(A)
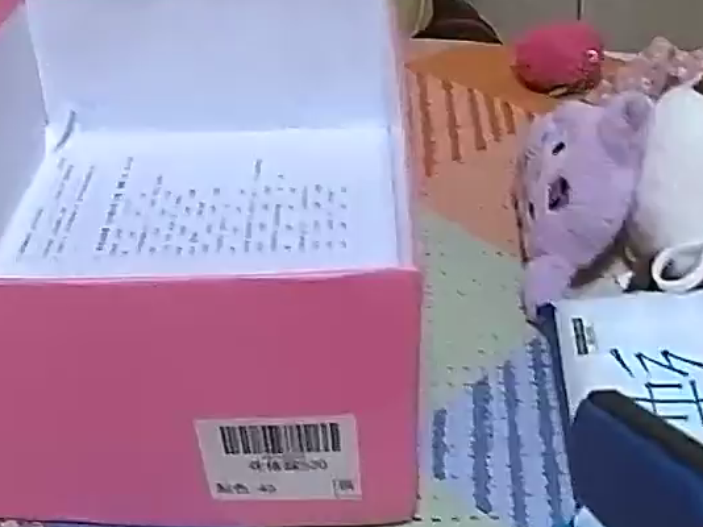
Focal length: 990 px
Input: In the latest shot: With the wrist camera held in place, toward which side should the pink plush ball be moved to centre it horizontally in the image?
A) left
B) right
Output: A
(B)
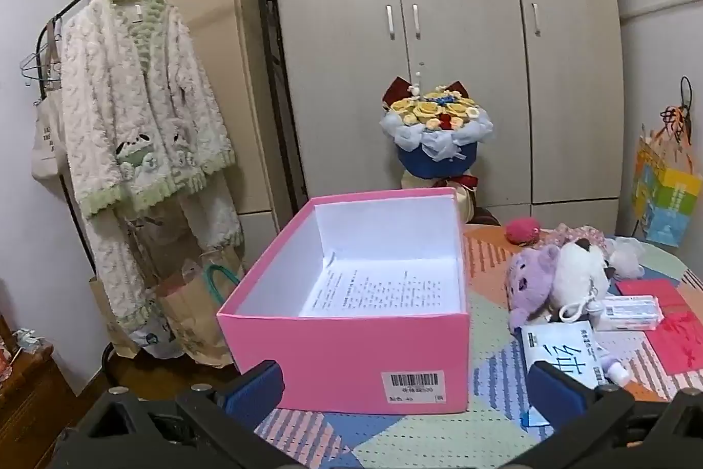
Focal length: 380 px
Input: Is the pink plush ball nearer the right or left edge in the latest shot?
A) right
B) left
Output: A
